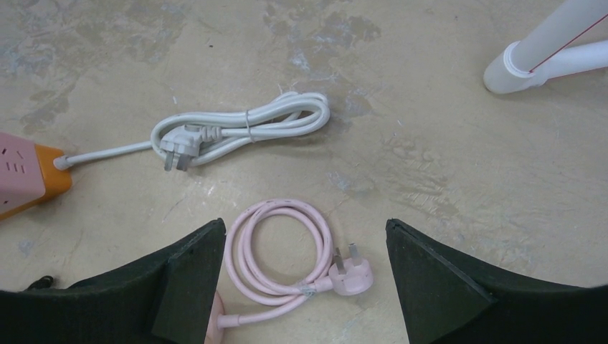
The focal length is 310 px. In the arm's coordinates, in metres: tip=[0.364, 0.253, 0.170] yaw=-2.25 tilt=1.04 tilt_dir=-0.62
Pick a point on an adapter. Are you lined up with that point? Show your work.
Adapter: pixel (32, 180)
Where the gripper would land if it went straight down: (321, 240)
Gap right in the picture ≈ -0.259 m
Gap up in the picture ≈ 0.050 m
Picture right, in the arm's axes = (cos(yaw), sin(yaw)) = (cos(-2.25), sin(-2.25)) = (-0.628, -0.778)
Picture up, in the arm's axes = (-sin(yaw), cos(yaw)) = (0.778, -0.628)
Move = gap right · picture right + gap up · picture up = -0.259 · (-0.628, -0.778) + 0.050 · (0.778, -0.628) = (0.202, 0.170) m
Target = tip + move = (0.364, 0.253) + (0.202, 0.170) = (0.566, 0.423) m
Length of the move = √(0.202² + 0.170²) = 0.264 m
Lined up (within 0.02 m)? 0.264 ≥ 0.02, so no
